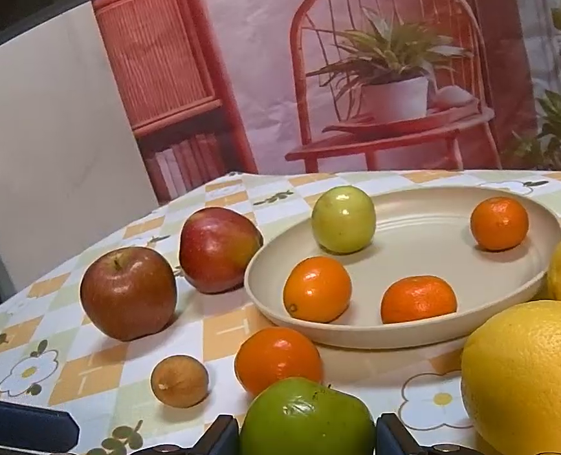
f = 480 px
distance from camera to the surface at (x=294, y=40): 91.1 cm
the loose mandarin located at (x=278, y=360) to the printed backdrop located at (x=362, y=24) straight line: 86.4 cm
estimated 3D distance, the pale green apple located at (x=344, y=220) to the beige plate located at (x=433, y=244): 6.5 cm
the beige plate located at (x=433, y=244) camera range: 32.5 cm
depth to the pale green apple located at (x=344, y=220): 33.0 cm
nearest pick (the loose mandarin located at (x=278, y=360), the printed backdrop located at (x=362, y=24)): The loose mandarin
